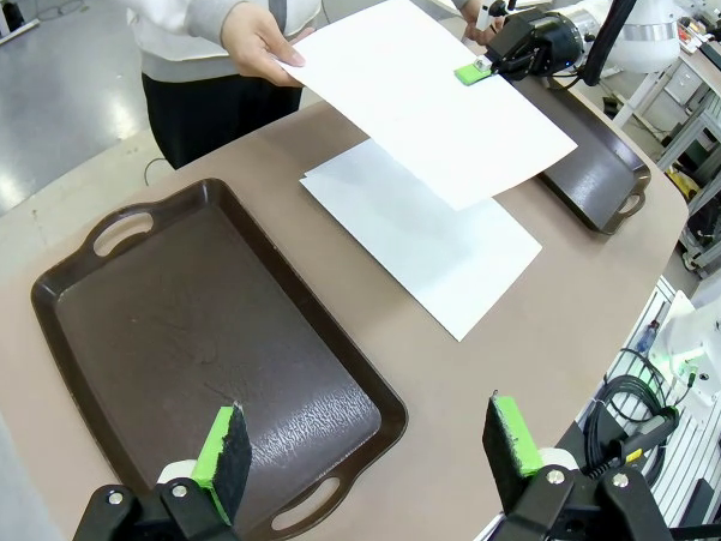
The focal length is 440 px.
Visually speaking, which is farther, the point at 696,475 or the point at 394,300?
the point at 696,475

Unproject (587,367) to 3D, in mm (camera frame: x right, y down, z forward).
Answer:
(315, 133, 535)

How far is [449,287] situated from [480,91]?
9.66 inches

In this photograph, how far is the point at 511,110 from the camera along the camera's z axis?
0.45 metres

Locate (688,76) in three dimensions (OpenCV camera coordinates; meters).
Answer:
(2.754, -1.651, 2.629)

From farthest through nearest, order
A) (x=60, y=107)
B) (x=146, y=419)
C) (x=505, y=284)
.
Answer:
1. (x=60, y=107)
2. (x=505, y=284)
3. (x=146, y=419)

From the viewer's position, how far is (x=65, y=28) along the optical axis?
1.91 metres

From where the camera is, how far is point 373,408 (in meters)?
0.46

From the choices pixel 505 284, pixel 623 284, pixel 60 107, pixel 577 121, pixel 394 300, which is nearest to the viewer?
pixel 394 300

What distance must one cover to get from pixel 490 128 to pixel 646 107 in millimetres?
3075

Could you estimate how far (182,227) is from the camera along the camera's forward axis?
1.672 feet

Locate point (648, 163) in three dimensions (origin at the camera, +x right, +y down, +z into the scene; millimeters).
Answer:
(634, -239, 790)

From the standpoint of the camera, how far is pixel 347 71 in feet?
1.47

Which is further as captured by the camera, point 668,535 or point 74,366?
point 74,366

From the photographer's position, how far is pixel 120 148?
5.191 feet

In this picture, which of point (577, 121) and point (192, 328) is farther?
point (577, 121)

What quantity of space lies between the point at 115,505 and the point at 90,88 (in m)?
2.28

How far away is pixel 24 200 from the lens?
138.7 centimetres

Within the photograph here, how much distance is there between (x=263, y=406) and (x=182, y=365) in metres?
0.10

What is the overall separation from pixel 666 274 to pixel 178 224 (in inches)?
88.41

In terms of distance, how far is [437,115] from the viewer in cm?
44.1

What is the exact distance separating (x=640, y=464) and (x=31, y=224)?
2.01 m

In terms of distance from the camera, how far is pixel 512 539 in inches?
2.81
